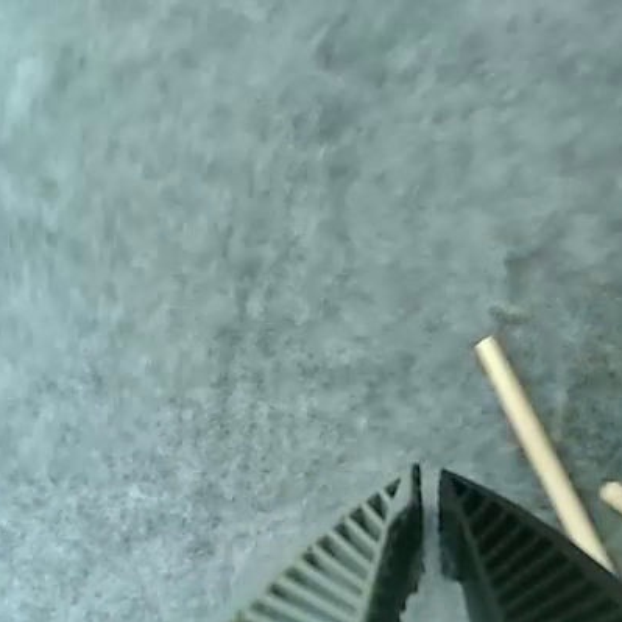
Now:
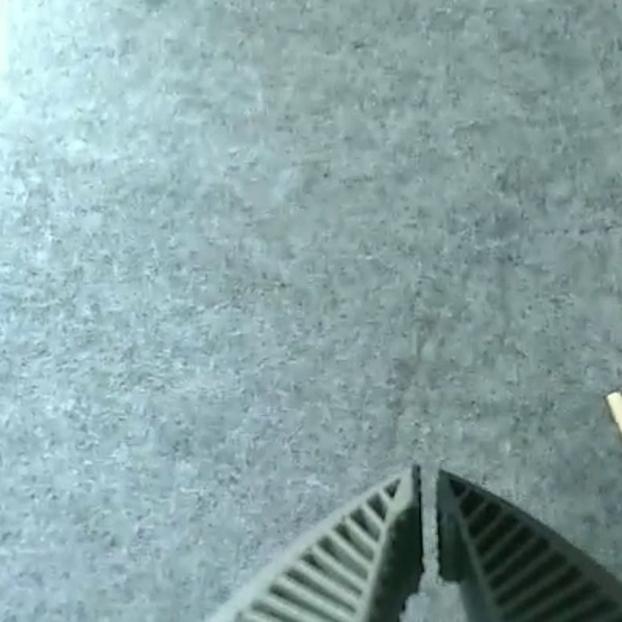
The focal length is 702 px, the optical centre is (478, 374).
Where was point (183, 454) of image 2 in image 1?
out of view
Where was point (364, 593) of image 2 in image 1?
on the gripper
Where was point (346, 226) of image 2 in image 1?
[119, 142]
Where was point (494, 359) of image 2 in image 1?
[338, 309]
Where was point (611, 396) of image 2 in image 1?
[483, 343]
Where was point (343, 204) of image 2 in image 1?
[109, 110]
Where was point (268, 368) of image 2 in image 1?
[55, 350]
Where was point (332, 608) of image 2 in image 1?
on the gripper
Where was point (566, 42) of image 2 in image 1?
out of view
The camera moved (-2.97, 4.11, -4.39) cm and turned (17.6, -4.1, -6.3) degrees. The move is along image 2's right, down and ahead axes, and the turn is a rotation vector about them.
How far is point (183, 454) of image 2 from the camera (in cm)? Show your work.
Match in image 1: out of view, so can't triangulate
Depth: about 22.0 cm
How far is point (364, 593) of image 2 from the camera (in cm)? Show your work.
Match in image 1: it moves with the camera, so can't triangulate
Depth: about 9.8 cm
